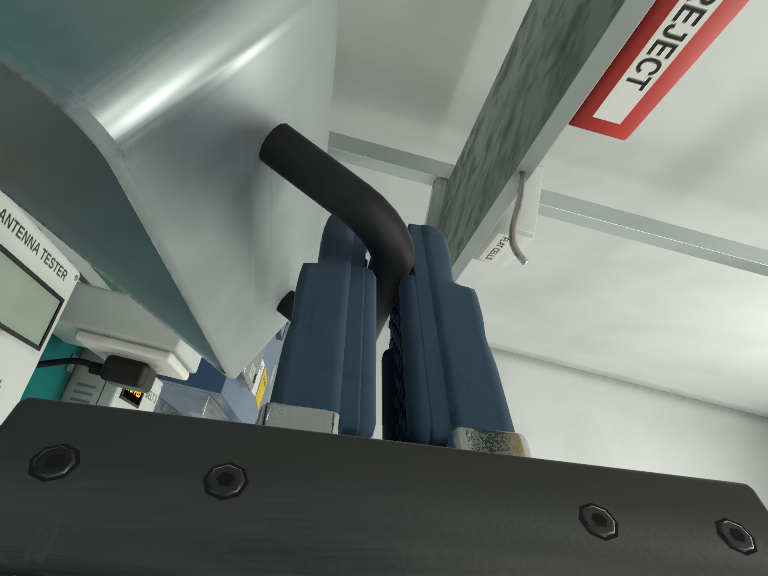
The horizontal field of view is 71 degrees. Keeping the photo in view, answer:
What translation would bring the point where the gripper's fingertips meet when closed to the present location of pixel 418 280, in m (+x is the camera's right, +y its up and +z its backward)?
(0.009, -0.006, 0.032)

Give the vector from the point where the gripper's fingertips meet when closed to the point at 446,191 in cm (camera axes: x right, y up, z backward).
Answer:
(9.8, 14.2, -68.3)

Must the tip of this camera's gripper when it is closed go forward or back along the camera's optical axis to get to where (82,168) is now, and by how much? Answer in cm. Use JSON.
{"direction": "forward", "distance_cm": 9.8}

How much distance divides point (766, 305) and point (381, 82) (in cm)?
101.2

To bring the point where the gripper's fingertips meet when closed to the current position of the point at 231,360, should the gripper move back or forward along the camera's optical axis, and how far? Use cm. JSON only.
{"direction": "forward", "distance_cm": 4.8}

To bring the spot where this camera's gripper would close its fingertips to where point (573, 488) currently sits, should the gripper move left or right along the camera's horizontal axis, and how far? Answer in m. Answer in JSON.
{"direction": "right", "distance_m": 0.025}

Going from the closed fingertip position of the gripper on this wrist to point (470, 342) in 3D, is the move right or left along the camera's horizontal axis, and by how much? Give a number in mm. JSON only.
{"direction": "right", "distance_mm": 18}

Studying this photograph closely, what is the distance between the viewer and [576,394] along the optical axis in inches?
72.56

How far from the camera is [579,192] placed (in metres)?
0.996

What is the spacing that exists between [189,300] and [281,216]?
34 mm

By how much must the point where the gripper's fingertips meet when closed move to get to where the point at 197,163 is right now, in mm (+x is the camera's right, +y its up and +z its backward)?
(-32, 15, 55)

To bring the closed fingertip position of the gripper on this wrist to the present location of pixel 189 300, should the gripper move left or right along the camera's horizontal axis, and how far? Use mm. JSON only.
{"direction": "left", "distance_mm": 48}

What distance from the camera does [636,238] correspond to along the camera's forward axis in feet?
2.923

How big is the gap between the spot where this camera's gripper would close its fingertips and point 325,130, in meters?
0.039

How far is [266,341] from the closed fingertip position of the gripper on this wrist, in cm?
9.4

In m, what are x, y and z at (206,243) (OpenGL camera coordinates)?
(-0.040, 0.010, -0.122)

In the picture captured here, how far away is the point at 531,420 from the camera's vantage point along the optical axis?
1.786m

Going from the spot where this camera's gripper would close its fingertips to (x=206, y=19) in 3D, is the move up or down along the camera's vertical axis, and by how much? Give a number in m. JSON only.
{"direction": "up", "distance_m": 0.035}

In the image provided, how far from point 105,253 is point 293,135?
0.162 meters

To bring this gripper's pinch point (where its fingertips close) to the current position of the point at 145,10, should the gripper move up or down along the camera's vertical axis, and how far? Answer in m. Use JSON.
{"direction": "up", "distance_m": 0.035}
